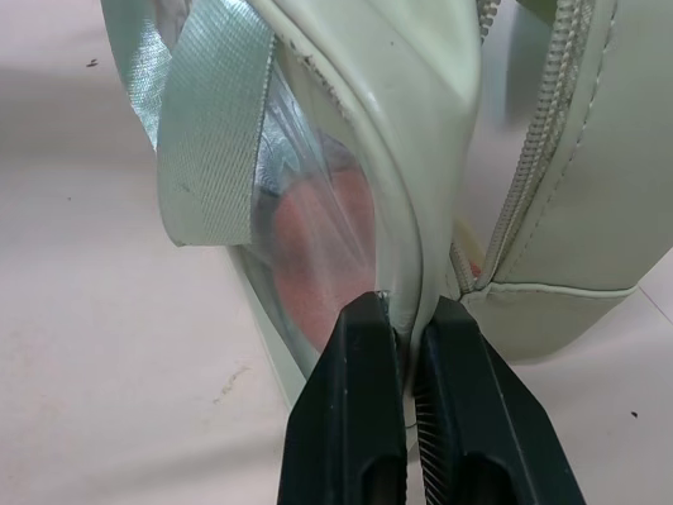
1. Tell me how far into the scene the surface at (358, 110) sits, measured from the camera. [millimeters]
About 71 millimeters.
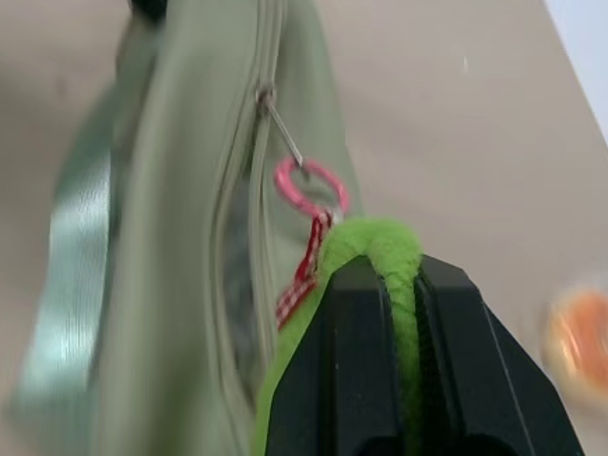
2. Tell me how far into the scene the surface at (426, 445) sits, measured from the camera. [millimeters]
About 71 millimeters.
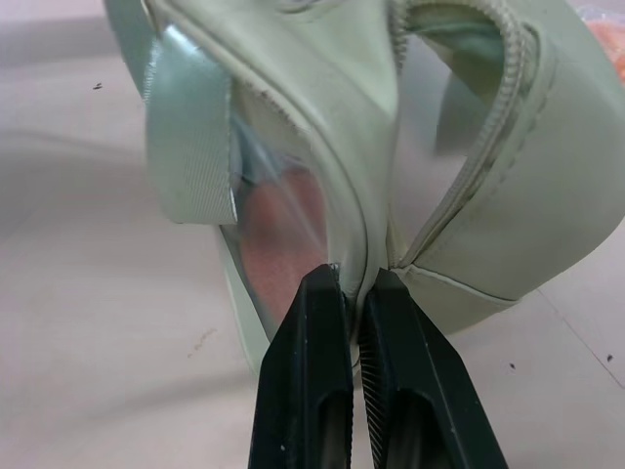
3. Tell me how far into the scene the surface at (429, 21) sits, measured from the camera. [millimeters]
About 81 millimeters.
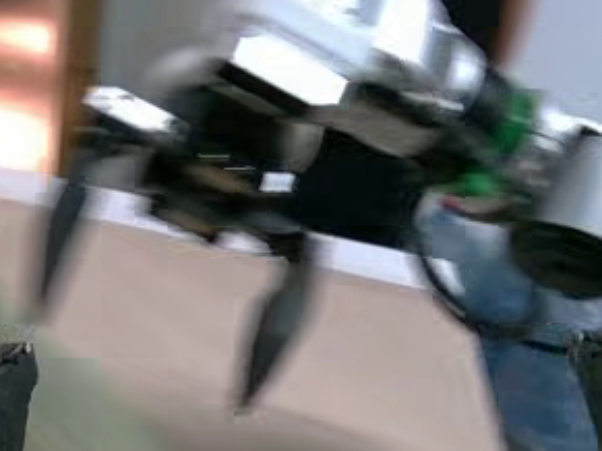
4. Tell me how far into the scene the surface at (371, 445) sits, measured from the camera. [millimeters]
About 500 millimeters.
